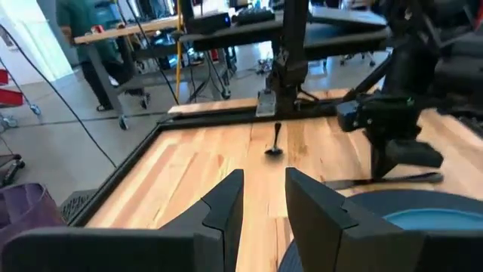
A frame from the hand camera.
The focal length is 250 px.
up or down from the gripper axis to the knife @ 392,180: Down.
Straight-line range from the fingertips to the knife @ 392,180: 390 mm.
